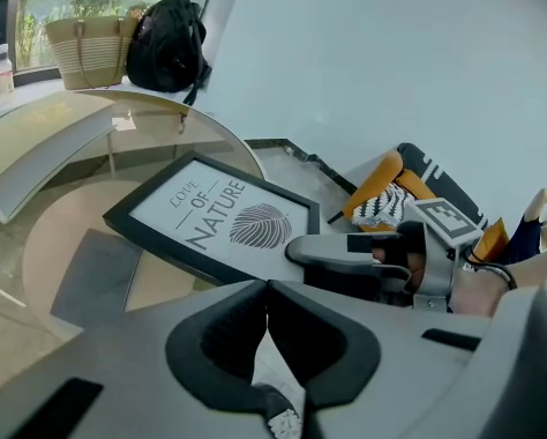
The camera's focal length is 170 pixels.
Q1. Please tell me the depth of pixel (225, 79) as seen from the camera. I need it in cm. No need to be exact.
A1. About 71 centimetres

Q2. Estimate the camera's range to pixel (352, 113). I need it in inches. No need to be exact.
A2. About 50 inches

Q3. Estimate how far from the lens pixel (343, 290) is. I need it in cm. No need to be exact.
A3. About 15 centimetres

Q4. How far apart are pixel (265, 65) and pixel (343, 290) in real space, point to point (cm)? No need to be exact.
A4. About 116 centimetres

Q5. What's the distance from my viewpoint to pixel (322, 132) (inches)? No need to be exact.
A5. About 58 inches

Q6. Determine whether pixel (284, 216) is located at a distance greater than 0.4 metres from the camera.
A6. No

